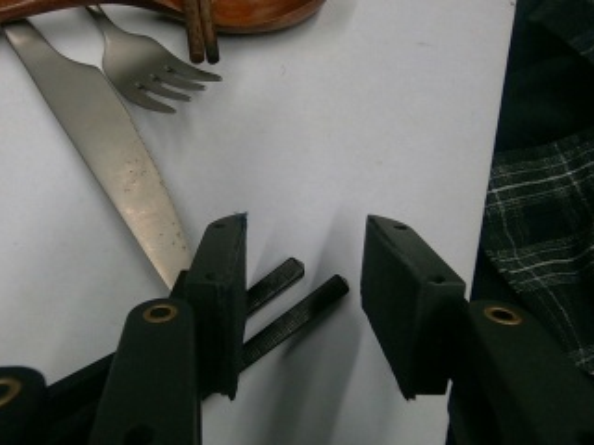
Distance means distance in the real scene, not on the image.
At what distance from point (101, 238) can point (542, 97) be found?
25.2 cm

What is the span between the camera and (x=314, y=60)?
5.86 inches

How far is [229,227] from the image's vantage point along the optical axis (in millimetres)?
91

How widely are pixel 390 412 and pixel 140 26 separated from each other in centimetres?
15.6

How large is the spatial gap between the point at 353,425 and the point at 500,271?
12.6 cm

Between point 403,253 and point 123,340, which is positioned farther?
point 403,253

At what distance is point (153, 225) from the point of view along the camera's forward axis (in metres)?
0.118

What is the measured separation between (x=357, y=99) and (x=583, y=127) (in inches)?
6.65

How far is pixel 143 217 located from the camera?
0.386 feet

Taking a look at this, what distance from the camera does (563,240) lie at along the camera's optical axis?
0.217m

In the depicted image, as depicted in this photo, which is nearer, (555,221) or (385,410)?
(385,410)

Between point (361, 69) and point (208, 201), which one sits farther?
point (361, 69)

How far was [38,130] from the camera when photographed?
0.131 m

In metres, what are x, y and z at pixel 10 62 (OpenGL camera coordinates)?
(-0.105, 0.059, -0.140)

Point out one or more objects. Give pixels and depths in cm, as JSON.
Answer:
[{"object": "knife", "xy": [104, 139], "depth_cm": 12.6}]

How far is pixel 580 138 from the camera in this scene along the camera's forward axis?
0.232 meters

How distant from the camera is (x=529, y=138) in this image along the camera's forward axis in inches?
9.41

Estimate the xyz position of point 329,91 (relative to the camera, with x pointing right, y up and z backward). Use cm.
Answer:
(1.1, 4.7, -14.4)
